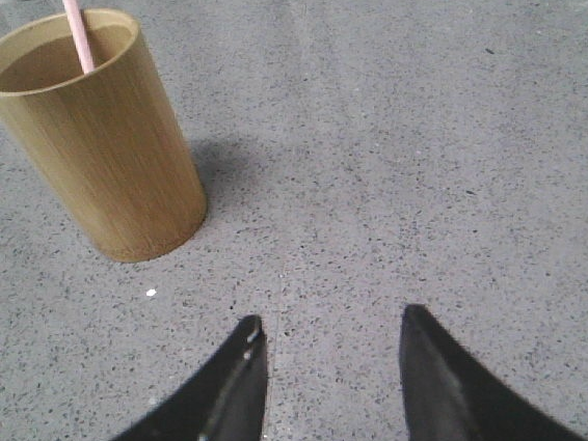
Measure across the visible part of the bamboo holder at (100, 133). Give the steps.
Real size ~ 14.5 cm
Opposite edges: (48, 17), (144, 259)
Size in pixels = sqrt((144 - 48)**2 + (259 - 17)**2) = 260 px
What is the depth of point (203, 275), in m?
0.31
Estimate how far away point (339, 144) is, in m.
0.38
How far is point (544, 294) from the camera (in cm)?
28.0
